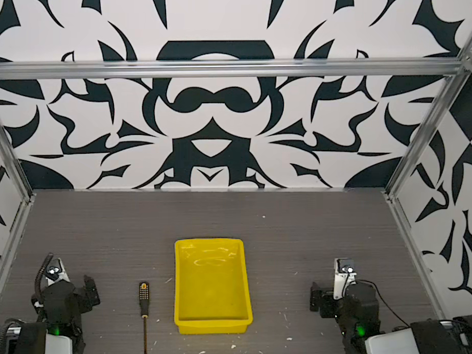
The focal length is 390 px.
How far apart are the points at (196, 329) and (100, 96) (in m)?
0.653
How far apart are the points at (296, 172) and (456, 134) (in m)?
0.430
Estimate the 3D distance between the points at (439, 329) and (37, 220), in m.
1.084
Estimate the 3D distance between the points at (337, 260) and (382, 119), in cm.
49.6
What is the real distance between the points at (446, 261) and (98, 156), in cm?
102.0
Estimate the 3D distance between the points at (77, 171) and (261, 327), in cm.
73.4
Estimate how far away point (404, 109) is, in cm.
105.8
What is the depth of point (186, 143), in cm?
115.4
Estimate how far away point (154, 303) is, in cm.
98.4
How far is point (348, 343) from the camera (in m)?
0.741
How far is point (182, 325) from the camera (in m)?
0.880
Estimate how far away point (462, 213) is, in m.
0.964
